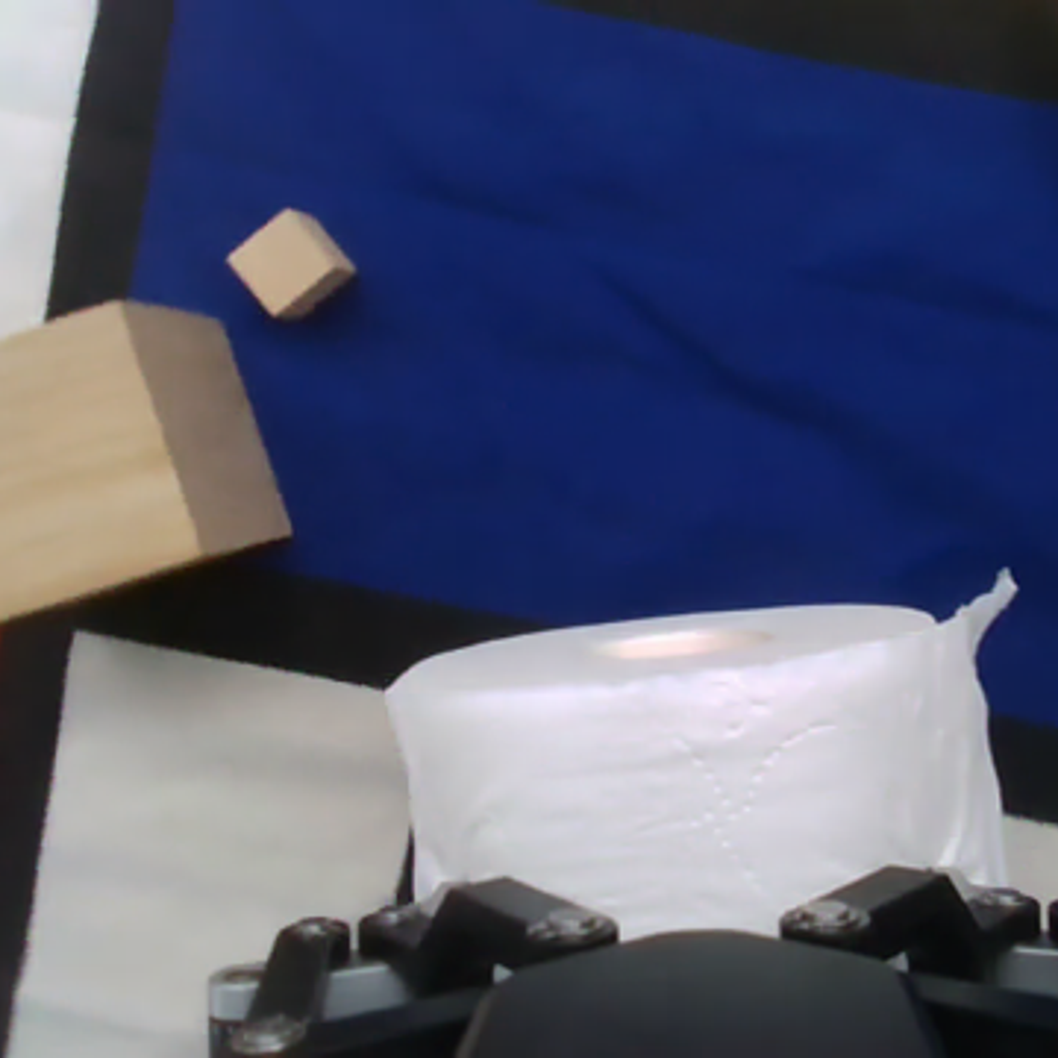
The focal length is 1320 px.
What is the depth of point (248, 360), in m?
0.350
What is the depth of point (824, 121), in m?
0.343
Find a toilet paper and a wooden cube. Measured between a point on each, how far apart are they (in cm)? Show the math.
Toilet paper: at (677, 765), depth ≈ 21.2 cm
Wooden cube: at (72, 436), depth ≈ 29.4 cm
Difference across the image ≈ 14.8 cm
Depth difference = 29.4 − 21.2 = 8.2 cm
Straight-line distance = √(difference across the image² + depth difference²) = √(14.8² + 8.2²) = 16.9 cm
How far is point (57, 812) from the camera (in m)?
0.357
